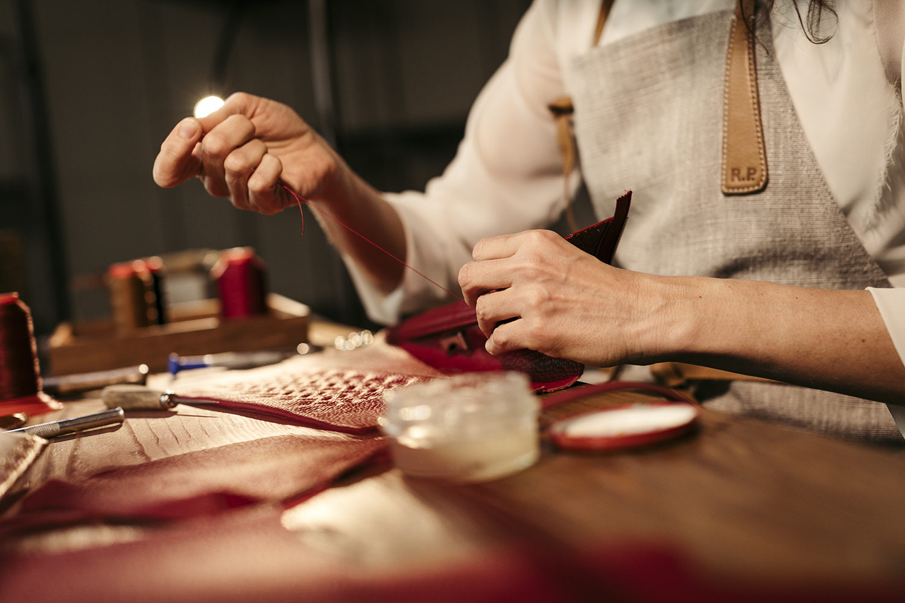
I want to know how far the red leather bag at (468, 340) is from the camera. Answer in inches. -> Roughly 20.0 inches from the viewpoint.
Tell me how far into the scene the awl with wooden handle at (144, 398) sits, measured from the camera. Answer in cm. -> Its depth is about 47.9 centimetres.
